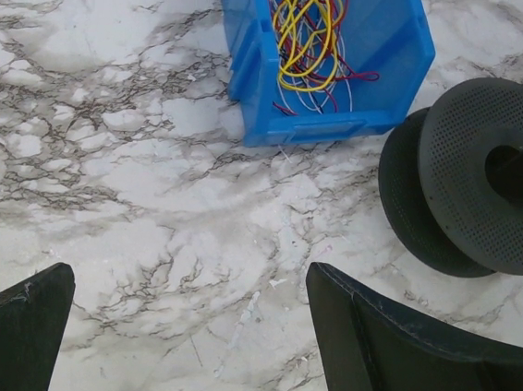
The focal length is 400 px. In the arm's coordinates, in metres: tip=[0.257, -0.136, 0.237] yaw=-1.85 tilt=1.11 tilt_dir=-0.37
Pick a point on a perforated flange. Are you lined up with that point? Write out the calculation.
Perforated flange: at (489, 114)
Spot straight below the gripper: (154, 296)
Error right in the image ≈ 0.320 m
Error up in the image ≈ 0.176 m
Image right, in the arm's axes = (cos(yaw), sin(yaw)) = (cos(-1.85), sin(-1.85)) = (-0.276, -0.961)
Image up, in the arm's axes = (-sin(yaw), cos(yaw)) = (0.961, -0.276)
Move = error right × image right + error up × image up = 0.320 × (-0.276, -0.961) + 0.176 × (0.961, -0.276) = (0.081, -0.356) m
New position = tip + move = (0.257, -0.136) + (0.081, -0.356) = (0.338, -0.492) m
Distance to move = √(0.081² + (-0.356)²) = 0.365 m
Lined up (within 0.02 m)? 0.365 ≥ 0.02, so no
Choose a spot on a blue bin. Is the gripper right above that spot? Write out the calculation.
Blue bin: at (385, 32)
Spot straight below the gripper: (154, 296)
Error right in the image ≈ 0.202 m
Error up in the image ≈ 0.240 m
Image right, in the arm's axes = (cos(yaw), sin(yaw)) = (cos(-1.85), sin(-1.85)) = (-0.276, -0.961)
Image up, in the arm's axes = (-sin(yaw), cos(yaw)) = (0.961, -0.276)
Move = error right × image right + error up × image up = 0.202 × (-0.276, -0.961) + 0.240 × (0.961, -0.276) = (0.175, -0.260) m
New position = tip + move = (0.257, -0.136) + (0.175, -0.260) = (0.432, -0.396) m
Distance to move = √(0.175² + (-0.260)²) = 0.313 m
Lined up (within 0.02 m)? 0.313 ≥ 0.02, so no
